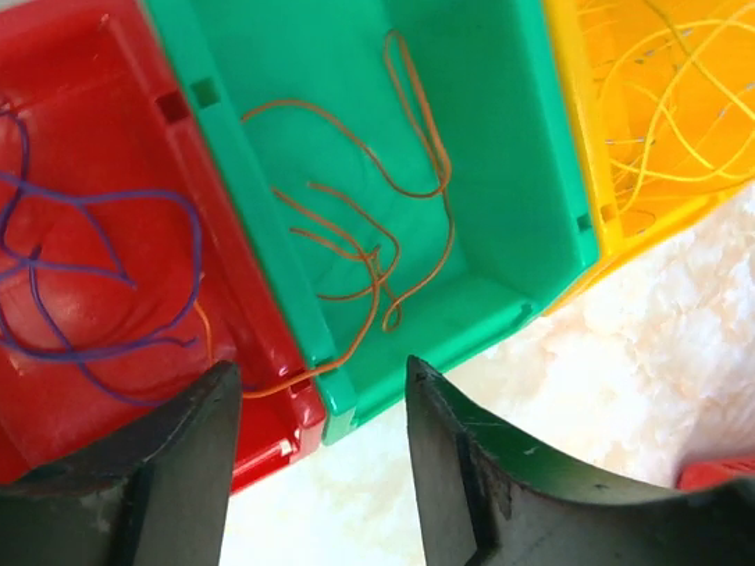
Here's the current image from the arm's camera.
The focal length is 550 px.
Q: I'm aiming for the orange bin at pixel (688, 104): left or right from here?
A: right
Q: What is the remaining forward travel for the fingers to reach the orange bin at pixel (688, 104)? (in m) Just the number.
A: 0.163
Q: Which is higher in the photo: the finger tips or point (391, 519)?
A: the finger tips
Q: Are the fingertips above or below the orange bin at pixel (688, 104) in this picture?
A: below
